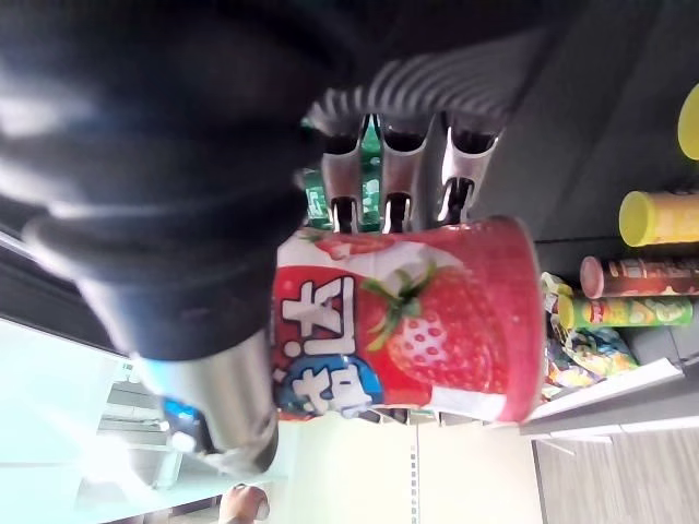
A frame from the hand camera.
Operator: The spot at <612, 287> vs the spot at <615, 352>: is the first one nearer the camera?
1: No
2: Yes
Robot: 2: Yes
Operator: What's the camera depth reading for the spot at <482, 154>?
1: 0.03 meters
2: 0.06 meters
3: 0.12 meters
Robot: 3: 0.12 meters
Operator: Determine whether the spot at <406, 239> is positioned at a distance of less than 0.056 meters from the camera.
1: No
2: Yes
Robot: 1: No
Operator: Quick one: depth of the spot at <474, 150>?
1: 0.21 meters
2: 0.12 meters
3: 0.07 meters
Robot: 2: 0.12 meters
